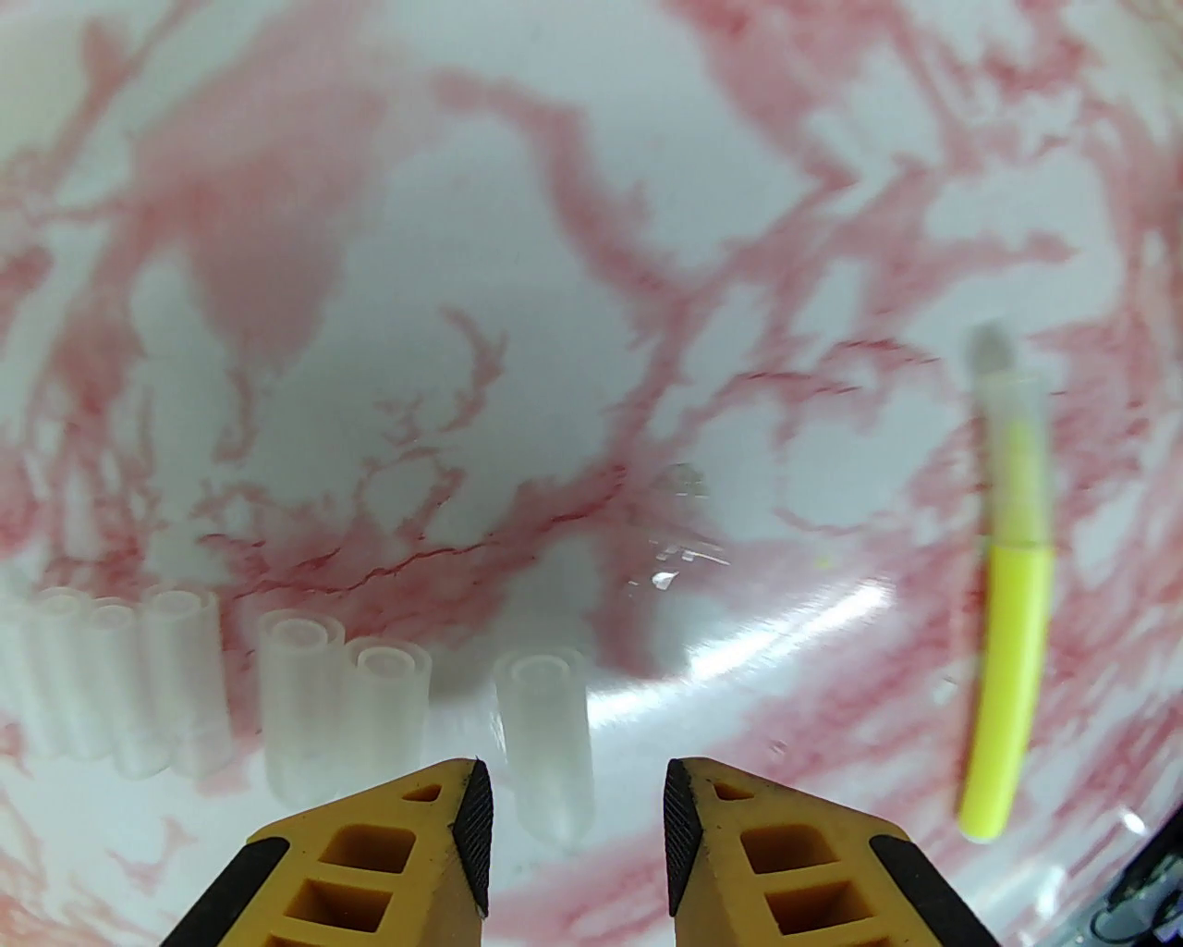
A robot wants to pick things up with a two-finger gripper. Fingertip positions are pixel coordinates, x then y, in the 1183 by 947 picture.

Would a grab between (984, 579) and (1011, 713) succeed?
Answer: No

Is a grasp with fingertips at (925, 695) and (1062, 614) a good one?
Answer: Yes

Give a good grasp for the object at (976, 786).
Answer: [[947, 686], [1046, 638]]

